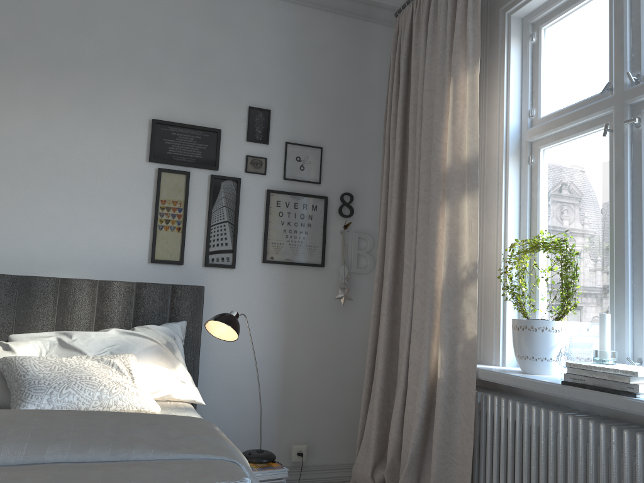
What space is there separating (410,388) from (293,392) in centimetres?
80

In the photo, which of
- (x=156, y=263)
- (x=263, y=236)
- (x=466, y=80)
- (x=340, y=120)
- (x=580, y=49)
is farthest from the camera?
(x=340, y=120)

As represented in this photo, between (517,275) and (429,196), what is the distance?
557mm

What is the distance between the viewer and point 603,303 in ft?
6.87

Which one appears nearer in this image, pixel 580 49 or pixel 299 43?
pixel 580 49

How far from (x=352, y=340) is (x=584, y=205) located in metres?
1.53

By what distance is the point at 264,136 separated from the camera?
3169mm

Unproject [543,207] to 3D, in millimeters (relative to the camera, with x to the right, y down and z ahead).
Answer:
(968, -192, 2435)

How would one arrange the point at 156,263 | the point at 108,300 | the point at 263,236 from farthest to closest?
the point at 263,236 → the point at 156,263 → the point at 108,300

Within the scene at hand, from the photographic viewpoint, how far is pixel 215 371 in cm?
298

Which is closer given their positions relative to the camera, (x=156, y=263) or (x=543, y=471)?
(x=543, y=471)

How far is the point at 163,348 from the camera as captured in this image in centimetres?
252

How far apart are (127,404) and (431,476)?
1.29 meters

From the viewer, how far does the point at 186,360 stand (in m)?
2.77

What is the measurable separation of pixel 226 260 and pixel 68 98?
3.75 ft

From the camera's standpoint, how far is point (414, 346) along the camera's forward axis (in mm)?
2590

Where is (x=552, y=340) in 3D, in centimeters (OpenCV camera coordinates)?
(87, 33, 210)

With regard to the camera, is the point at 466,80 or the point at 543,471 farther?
the point at 466,80

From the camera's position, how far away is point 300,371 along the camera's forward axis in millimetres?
3141

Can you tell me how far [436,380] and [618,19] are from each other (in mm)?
1607

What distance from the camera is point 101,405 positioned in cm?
203

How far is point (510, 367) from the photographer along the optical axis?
238 centimetres

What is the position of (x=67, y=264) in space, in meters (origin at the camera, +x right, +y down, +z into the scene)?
(-1.26, 0.06, 2.77)
